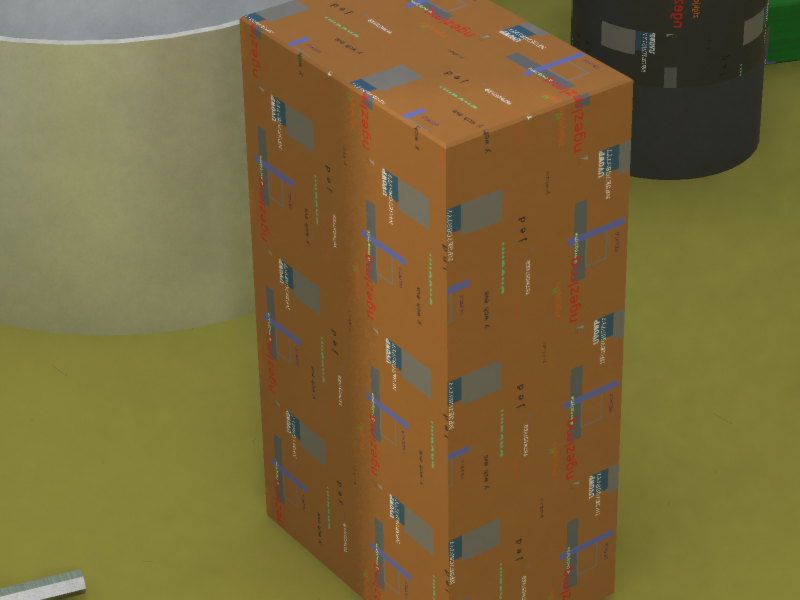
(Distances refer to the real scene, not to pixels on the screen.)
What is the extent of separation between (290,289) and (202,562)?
9.9 cm

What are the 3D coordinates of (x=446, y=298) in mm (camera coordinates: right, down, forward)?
(12, 0, 652)

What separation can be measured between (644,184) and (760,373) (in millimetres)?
135

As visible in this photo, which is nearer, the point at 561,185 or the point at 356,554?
the point at 561,185

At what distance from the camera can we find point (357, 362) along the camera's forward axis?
0.70m

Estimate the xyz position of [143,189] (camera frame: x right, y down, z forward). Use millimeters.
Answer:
(-87, -38, 846)

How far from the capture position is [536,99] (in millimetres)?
648

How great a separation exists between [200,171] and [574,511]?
203 mm

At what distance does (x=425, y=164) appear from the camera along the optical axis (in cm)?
63.8

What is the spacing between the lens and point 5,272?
0.87 meters

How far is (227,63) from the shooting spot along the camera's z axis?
0.83 m

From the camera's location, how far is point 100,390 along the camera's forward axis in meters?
0.85

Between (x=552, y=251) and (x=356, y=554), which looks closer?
(x=552, y=251)

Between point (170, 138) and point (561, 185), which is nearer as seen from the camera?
point (561, 185)

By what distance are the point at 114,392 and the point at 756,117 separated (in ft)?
0.94

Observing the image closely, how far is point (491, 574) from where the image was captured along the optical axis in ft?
2.33

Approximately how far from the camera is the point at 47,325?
878mm
